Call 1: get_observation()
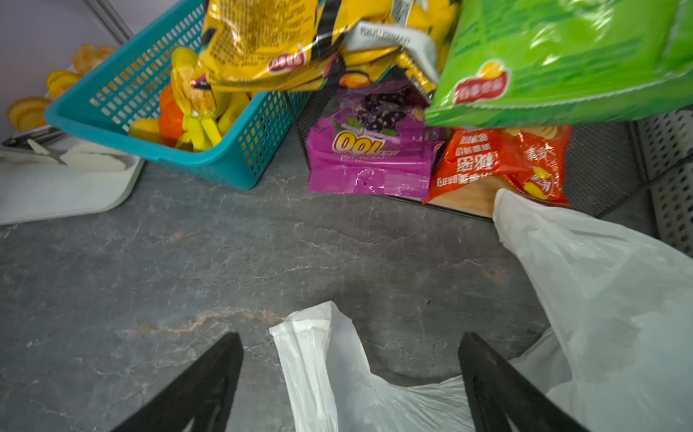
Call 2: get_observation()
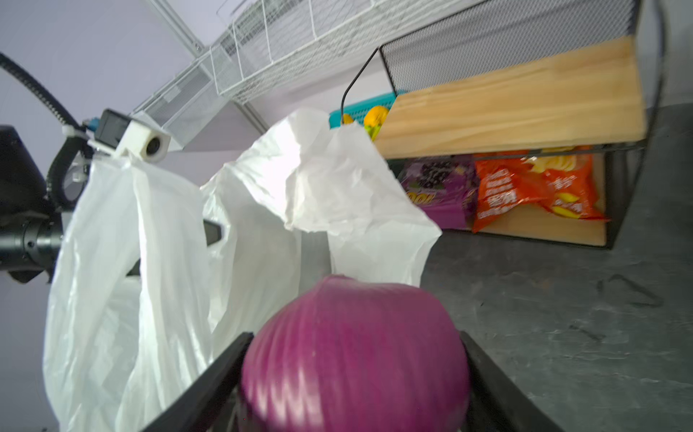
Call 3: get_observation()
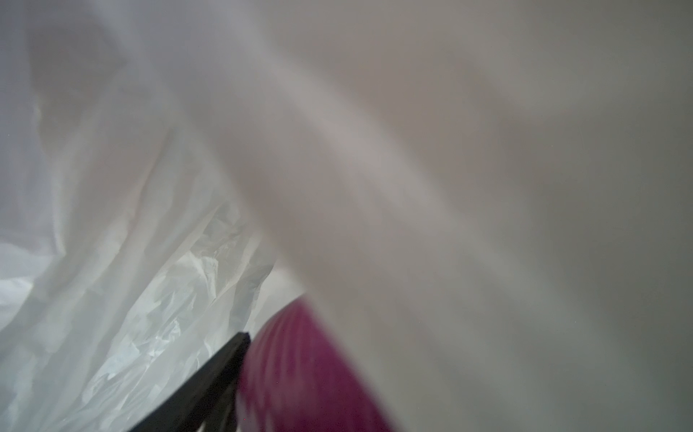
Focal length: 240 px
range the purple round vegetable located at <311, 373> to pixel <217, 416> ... 33 mm
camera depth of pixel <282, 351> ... 83 mm
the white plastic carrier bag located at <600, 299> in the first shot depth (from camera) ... 194 mm
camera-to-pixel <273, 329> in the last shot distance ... 91 mm
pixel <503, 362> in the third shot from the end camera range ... 75 mm
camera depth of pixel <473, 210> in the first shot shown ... 279 mm
